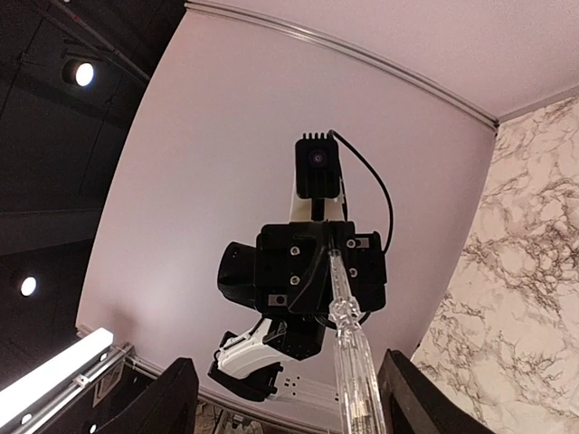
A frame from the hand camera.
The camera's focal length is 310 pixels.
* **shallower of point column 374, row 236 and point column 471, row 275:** point column 374, row 236
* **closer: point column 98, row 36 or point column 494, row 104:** point column 494, row 104
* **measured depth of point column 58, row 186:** 2.341 meters
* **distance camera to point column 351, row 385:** 0.091 meters
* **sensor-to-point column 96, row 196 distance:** 2.949 meters
